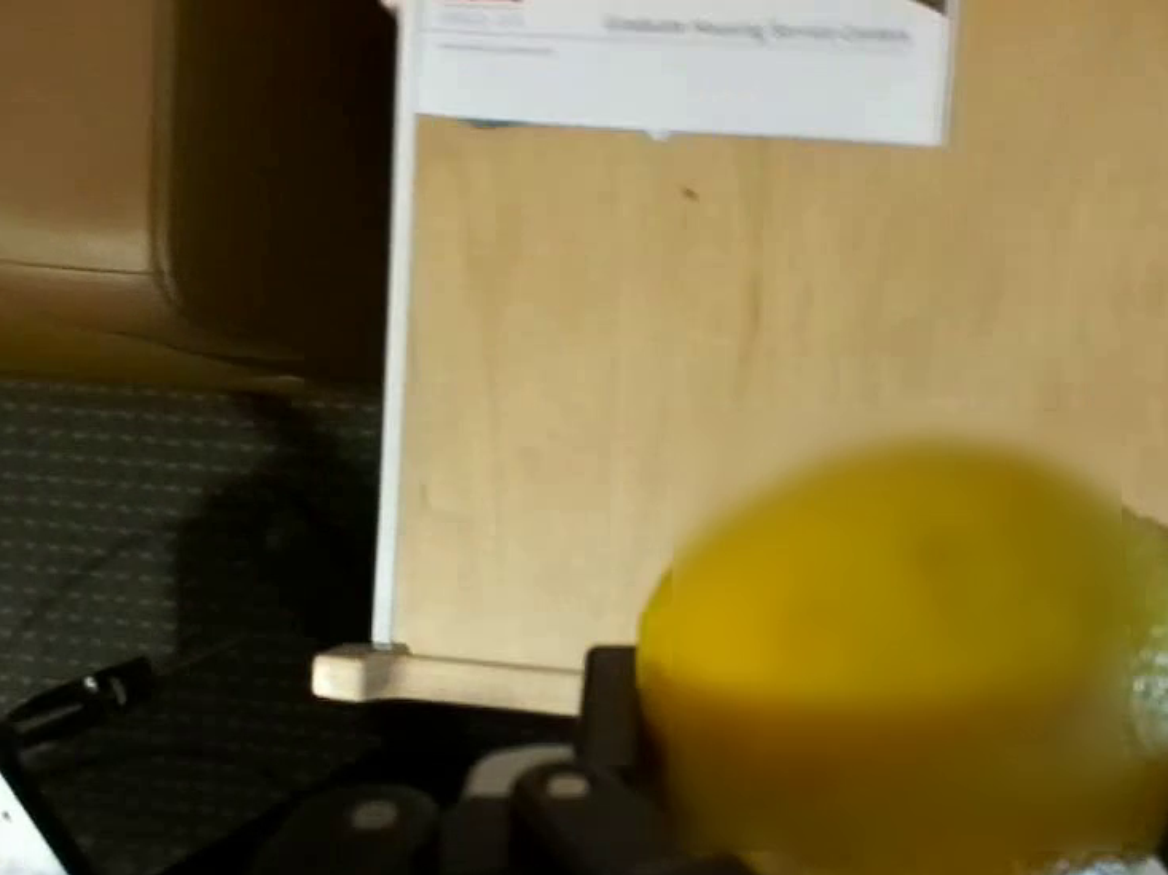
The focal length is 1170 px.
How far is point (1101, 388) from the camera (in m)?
0.49
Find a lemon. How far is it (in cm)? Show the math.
Location: (923, 627)
Endpoints: (675, 562), (1163, 825)
Size in pixels = √((1163 − 675)² + (825 − 562)²) = 554 px
Physical size ≈ 6.6 cm
Distance from the camera = focal length × physical size / size in pixels = 1170 × 6.6 / 554 = 13.9 cm
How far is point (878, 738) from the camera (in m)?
0.13
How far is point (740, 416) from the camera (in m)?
0.50
